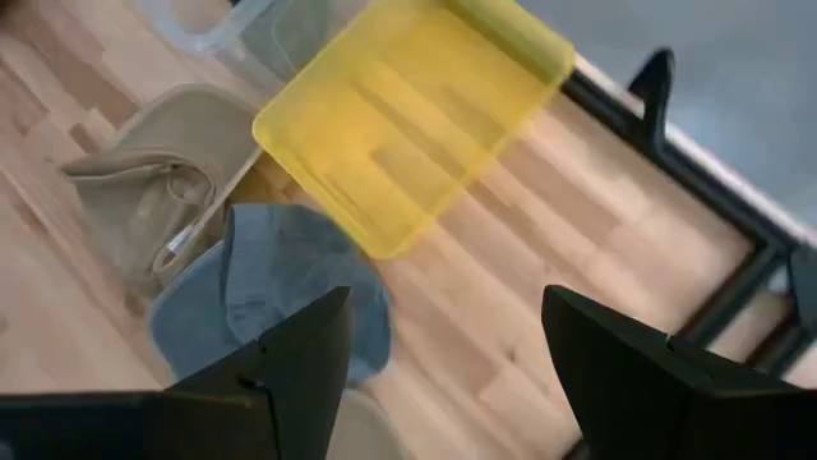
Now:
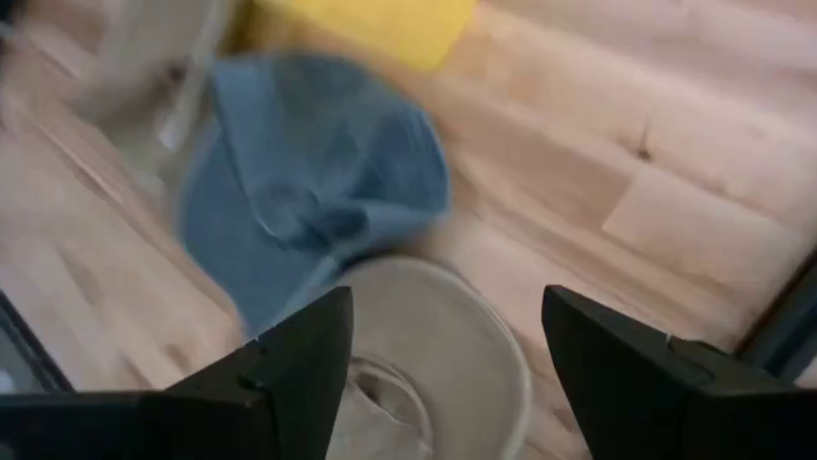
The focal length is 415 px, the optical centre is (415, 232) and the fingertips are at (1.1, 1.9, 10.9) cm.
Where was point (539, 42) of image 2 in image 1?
[467, 265]
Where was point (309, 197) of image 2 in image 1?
[275, 312]
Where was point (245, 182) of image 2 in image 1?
[228, 292]
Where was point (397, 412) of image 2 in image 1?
out of view
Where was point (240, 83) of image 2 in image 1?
[252, 219]
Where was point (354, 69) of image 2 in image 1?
[341, 234]
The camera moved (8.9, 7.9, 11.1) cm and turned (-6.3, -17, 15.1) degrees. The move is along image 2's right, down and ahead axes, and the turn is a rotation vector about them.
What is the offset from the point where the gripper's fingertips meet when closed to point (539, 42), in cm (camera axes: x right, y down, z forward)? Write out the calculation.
Same point in image 1: (467, 265)
Lens distortion: small
Without the rotation = (467, 265) rotated by (6.3, 17, -15.1) degrees = (601, 187)
Shift in y = 187 - 42 = 145 px
Pixels from centre = 187 - 232 = -45 px
Depth = (focal length × move down - pixels from centre × move ahead) / shift = (415 × 7.9 - (-45) × 11.1) / 145 = (3278.5 - (-499.5)) / 145 = 3778 / 145 = 26.1 cm
Right of the camera = (x - centre x) × depth / focal length = (539 - 415) × 26.1 / 415 = 7.8 cm
Down from the camera = (y - centre y) × depth / focal length = (42 - 232) × 26.1 / 415 = -11.9 cm
From the fingertips = (right, down, depth) - fingertips = (7.8, -11.9, 26.1) - (1.1, 1.9, 10.9) = (6.7, -13.8, 15.2) cm
Between the fingers? no
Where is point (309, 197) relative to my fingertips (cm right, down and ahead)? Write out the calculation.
Same point in image 1: (275, 312)
Lens distortion: small
Without the rotation = (275, 312) rotated by (6.3, 17, -15.1) degrees = (421, 279)
Shift in x = 421 - 309 = 112 px
Pixels from centre = 421 - 415 = 6 px
Depth = (focal length × move right - pixels from centre × move ahead) / shift = (415 × 8.9 - 6 × 11.1) / 112 = (3693.5 - 66.6) / 112 = 3626.9 / 112 = 32.4 cm
Right of the camera = (x - centre x) × depth / focal length = (309 - 415) × 32.4 / 415 = -8.3 cm
Down from the camera = (y - centre y) × depth / focal length = (197 - 232) × 32.4 / 415 = -2.7 cm
From the fingertips = (right, down, depth) - fingertips = (-8.3, -2.7, 32.4) - (1.1, 1.9, 10.9) = (-9.4, -4.6, 21.5) cm
Between the fingers? no
